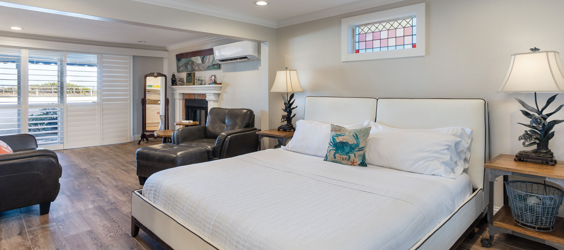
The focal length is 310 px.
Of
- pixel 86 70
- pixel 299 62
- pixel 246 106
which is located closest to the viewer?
pixel 299 62

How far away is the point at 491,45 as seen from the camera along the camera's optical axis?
2689mm

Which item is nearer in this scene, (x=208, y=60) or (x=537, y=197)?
(x=537, y=197)

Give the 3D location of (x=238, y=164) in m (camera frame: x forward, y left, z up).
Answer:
(2.61, 0.36, -0.33)

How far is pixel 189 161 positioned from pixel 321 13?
2.36 m

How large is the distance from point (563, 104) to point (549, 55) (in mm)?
458

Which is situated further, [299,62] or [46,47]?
[46,47]

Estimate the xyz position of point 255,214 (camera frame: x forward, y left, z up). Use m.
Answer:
(1.58, 0.13, -0.45)

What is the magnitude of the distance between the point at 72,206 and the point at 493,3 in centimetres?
427

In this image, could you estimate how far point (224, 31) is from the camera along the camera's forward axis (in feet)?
12.8

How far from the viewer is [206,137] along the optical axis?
483 cm

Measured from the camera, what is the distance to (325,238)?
1.32 metres

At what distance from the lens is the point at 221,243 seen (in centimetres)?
159

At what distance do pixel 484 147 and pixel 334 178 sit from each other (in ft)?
4.38

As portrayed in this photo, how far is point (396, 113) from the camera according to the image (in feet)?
9.87

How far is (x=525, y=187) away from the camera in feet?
8.23

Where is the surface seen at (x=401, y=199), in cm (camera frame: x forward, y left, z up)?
(178, -68, -42)

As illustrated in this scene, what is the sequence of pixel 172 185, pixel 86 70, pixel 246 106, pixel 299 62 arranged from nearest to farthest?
1. pixel 172 185
2. pixel 299 62
3. pixel 246 106
4. pixel 86 70

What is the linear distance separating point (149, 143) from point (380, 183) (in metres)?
5.78

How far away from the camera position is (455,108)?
268 cm

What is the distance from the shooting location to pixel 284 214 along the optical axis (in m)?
1.58

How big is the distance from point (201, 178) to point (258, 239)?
93 cm

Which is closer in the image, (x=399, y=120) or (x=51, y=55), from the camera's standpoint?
(x=399, y=120)
